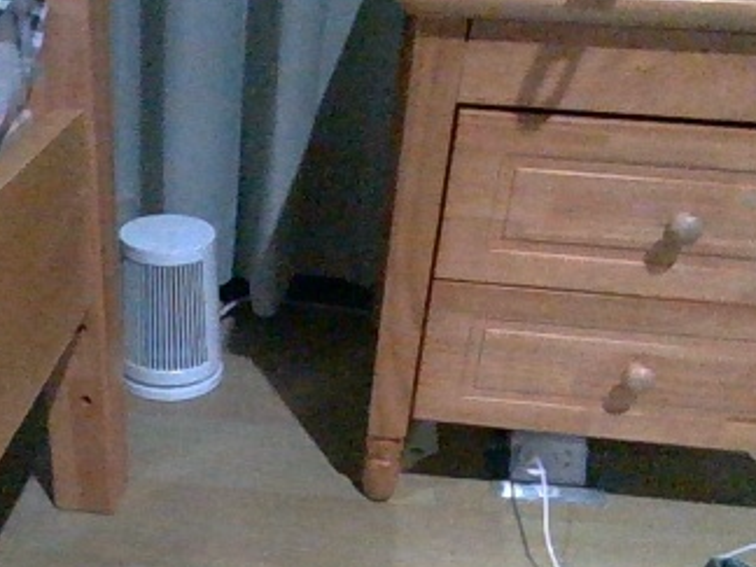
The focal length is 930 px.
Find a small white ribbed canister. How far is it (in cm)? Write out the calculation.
Position in the image: (169, 276)
Endpoints: (168, 215), (174, 399)
Span in pixels = √((174 − 168)² + (399 − 215)²) = 184 px
Actual span ≈ 20.3 cm
Distance from the camera = focal length × actual span / span in pixels = 930 × 20.3 / 184 = 102.6 cm
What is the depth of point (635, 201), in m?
0.735
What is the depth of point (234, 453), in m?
1.009
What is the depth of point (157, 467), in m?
0.988
